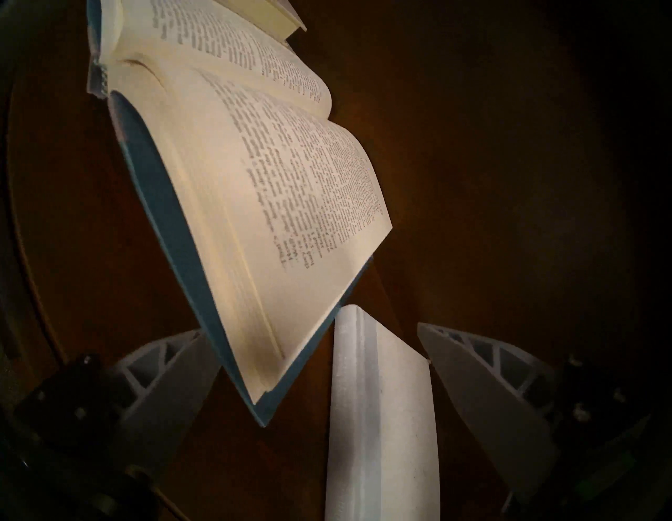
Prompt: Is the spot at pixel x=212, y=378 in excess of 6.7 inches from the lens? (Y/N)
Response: N

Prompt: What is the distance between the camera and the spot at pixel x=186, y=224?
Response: About 3.2 inches

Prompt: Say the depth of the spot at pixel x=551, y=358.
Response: About 10.3 inches

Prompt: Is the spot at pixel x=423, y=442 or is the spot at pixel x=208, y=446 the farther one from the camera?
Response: The spot at pixel x=423, y=442

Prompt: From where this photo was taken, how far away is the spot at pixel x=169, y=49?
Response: About 3.8 inches

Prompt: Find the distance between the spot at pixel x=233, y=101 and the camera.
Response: About 4.0 inches

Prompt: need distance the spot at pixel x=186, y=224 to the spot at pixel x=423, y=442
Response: About 11.2 inches

